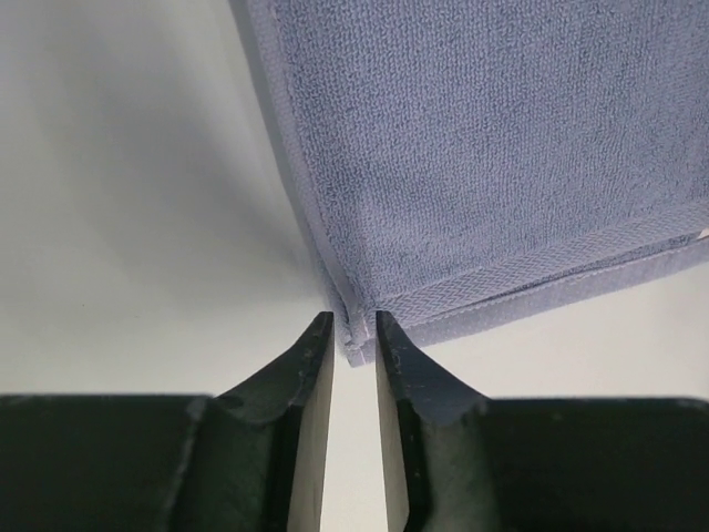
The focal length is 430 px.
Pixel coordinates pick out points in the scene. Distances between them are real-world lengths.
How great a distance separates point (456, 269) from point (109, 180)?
119 millimetres

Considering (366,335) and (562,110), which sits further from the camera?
(366,335)

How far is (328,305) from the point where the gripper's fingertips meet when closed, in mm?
16

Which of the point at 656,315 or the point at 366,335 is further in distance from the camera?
the point at 656,315

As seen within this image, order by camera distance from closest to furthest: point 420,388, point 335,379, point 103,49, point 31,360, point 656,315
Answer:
point 420,388
point 103,49
point 31,360
point 335,379
point 656,315

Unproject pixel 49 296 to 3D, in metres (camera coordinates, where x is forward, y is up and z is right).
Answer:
(0.132, -0.008, -0.095)

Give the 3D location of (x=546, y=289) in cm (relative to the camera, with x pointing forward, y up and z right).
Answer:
(18.4, -0.9, 8.0)

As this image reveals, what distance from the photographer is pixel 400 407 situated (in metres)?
0.071

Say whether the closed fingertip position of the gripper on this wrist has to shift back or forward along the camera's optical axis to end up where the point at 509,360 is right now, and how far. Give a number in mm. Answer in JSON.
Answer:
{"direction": "forward", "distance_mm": 57}

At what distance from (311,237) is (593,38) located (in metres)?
0.108

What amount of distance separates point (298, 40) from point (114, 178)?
64mm

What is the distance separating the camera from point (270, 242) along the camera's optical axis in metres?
0.143

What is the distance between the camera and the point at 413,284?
0.532ft

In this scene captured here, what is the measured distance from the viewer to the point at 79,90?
10.8 cm

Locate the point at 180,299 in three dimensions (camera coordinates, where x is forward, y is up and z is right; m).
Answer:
(0.145, -0.010, -0.060)

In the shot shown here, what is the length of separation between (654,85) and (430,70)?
8.3 centimetres

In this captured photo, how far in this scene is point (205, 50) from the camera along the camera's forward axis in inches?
4.36

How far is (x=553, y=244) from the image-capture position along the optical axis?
17.1 cm

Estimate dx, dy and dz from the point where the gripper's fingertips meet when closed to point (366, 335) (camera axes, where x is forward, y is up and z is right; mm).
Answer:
(18, -8, 5)

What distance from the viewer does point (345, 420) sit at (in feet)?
0.647

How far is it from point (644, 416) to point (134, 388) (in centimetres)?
16.6

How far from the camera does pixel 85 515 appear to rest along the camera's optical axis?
0.096 ft

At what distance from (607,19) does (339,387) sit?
0.531ft

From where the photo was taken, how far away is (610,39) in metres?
0.134

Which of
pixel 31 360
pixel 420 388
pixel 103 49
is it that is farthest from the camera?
pixel 31 360

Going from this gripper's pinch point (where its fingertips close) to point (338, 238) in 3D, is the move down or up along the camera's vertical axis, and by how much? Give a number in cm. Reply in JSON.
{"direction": "up", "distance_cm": 2.8}

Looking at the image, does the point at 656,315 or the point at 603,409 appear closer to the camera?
the point at 603,409
